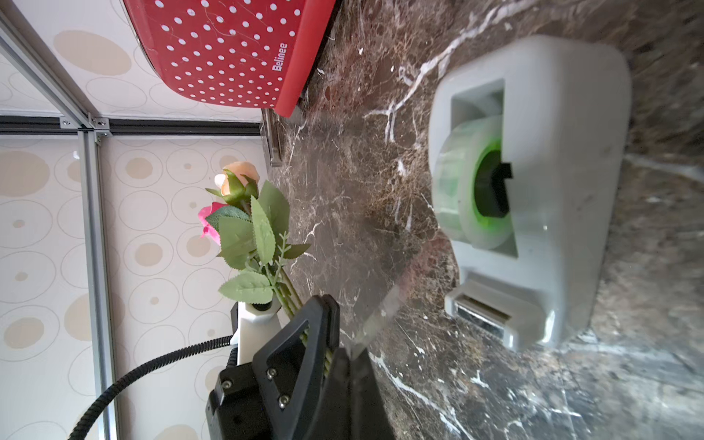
**Question:** Which one's nearer, the spot at x=548, y=63 or the spot at x=120, y=40?
**Answer:** spot at x=548, y=63

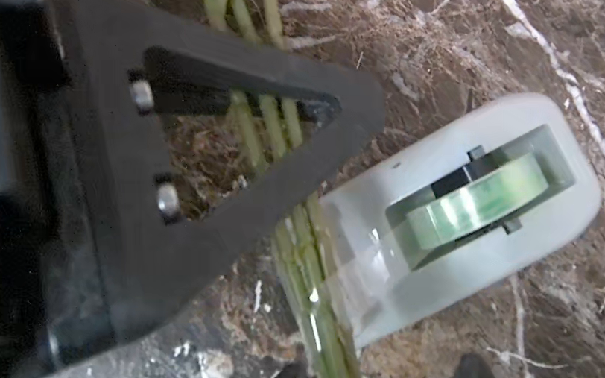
**Question:** Which one's nearer, the spot at x=542, y=183 or the spot at x=369, y=45?
**Answer:** spot at x=542, y=183

